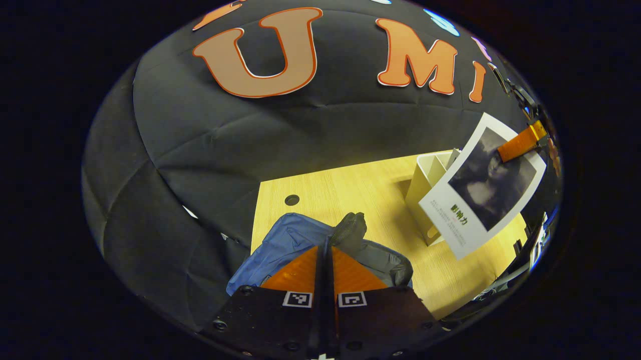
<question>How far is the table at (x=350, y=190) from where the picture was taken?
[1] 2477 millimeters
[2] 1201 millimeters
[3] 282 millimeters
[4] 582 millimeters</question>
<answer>[4] 582 millimeters</answer>
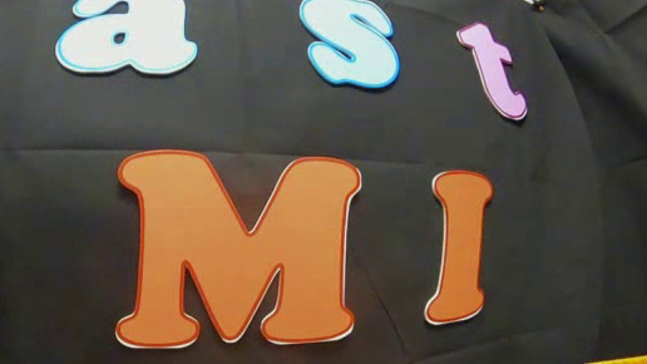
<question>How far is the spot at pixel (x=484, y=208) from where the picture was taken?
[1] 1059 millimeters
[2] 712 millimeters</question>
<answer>[2] 712 millimeters</answer>
